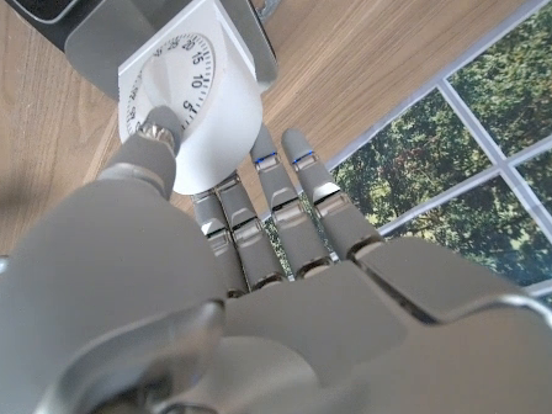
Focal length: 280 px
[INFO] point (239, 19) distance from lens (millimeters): 229
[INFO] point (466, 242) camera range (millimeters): 383
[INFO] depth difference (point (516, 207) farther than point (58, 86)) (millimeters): 111
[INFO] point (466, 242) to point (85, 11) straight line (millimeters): 459
